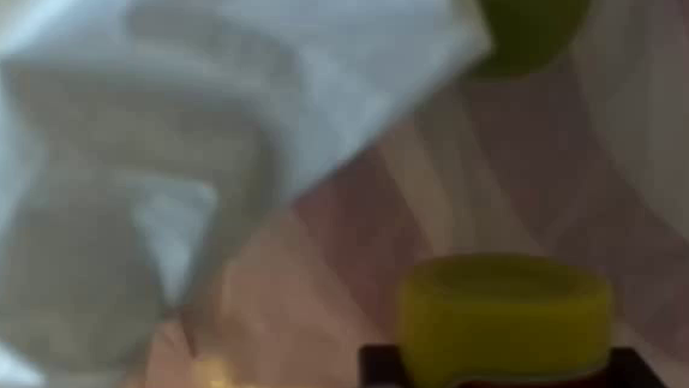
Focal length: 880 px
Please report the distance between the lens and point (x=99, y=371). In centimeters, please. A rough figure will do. 18 cm
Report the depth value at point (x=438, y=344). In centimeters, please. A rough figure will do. 15 cm
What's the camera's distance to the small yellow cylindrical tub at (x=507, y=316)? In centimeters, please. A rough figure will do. 14 cm
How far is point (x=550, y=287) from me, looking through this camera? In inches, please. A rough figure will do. 6 in
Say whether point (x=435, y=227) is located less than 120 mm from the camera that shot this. no
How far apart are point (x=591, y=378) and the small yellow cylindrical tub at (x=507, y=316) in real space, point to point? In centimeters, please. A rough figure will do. 2 cm
